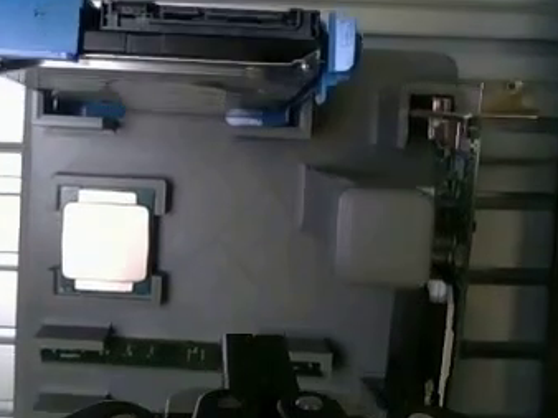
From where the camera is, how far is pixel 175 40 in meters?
0.173

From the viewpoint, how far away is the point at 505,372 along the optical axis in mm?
362

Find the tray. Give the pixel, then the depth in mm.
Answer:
[238, 253], 330 mm

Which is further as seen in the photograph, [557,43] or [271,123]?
[557,43]

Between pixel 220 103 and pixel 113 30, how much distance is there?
0.092 metres

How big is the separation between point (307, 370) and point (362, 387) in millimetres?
38

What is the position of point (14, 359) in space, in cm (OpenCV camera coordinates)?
(-14.0, 7.9, 33.3)

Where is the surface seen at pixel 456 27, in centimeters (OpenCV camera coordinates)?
(9.0, -9.3, 33.9)

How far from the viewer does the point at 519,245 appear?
35.5 cm

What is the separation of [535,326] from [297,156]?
15.5 cm

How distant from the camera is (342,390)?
13.40 inches

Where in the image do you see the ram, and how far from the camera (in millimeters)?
(172,351), 330 millimeters

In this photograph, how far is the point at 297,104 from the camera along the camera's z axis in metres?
0.277

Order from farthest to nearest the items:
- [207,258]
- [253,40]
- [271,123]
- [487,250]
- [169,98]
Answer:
[487,250], [207,258], [271,123], [169,98], [253,40]

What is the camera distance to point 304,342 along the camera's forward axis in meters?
0.331

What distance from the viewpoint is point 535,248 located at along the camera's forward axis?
0.356 m

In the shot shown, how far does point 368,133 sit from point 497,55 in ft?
0.262

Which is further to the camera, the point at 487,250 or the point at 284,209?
the point at 487,250

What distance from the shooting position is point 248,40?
0.176m
